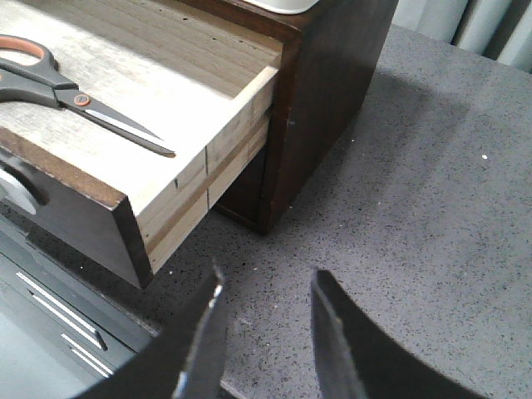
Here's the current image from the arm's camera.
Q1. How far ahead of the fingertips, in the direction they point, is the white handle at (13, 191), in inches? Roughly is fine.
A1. Around 3 in.

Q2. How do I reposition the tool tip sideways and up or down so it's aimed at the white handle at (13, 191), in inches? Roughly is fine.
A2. 5 in left / 0 in up.

